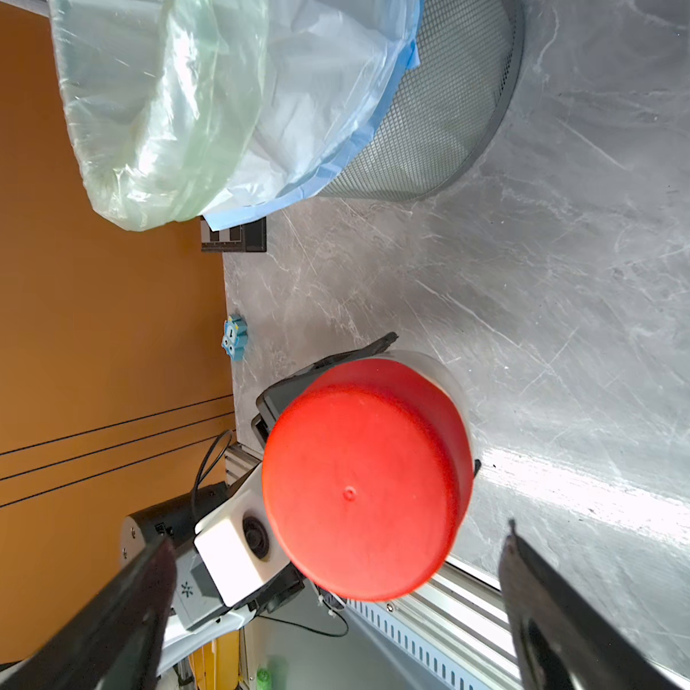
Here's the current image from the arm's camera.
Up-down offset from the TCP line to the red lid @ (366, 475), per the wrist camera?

up 0.3 cm

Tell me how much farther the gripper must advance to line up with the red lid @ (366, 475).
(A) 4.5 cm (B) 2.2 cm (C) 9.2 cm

(B)

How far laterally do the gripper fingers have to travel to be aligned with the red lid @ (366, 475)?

right 0.8 cm

